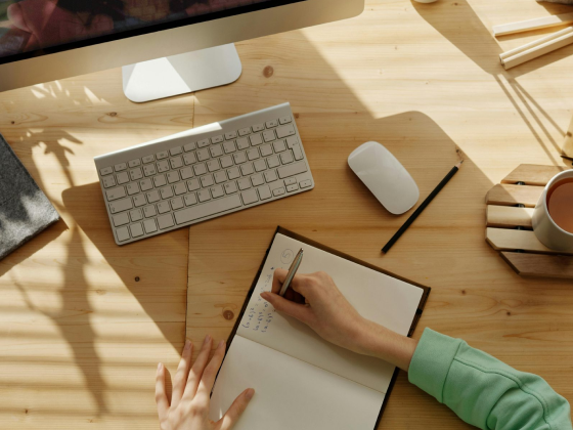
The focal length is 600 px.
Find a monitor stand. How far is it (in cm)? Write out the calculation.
Location: (181, 74)
Opposite edges: (123, 86), (239, 60)
Size in the image = sqrt((239 - 123)^2 + (86 - 60)^2) = 119 px
Physical size: about 17.3 cm
Distance = focal length * physical size / size in the image = 600 * 17.3 / 119 = 87.2 cm
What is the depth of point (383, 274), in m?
0.769
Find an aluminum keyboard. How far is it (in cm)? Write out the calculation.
Location: (203, 173)
Opposite edges: (106, 202), (301, 144)
Size in the image = sqrt((301 - 106)^2 + (202 - 144)^2) = 203 px
Physical size: about 27.3 cm
Distance = focal length * physical size / size in the image = 600 * 27.3 / 203 = 80.7 cm
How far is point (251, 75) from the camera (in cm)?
87.7
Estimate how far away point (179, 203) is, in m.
0.793
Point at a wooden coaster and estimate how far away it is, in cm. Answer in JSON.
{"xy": [568, 262], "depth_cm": 76.1}
